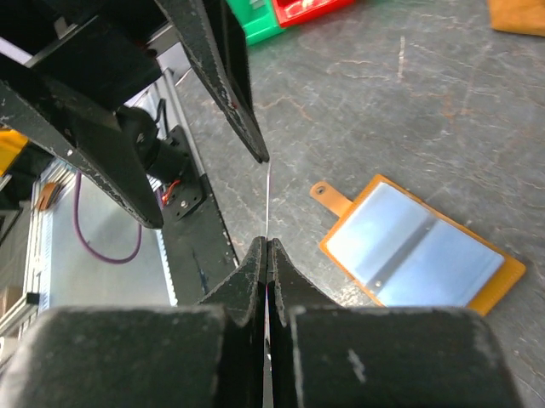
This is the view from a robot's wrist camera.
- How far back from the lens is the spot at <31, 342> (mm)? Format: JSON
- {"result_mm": 32}
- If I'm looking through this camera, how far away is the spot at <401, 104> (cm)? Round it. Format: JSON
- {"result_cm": 38}
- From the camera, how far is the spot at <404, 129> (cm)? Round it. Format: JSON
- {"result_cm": 37}
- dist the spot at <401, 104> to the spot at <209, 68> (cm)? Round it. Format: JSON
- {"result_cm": 31}
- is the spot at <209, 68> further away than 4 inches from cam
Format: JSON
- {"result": true}
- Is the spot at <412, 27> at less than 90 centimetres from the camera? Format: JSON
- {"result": true}
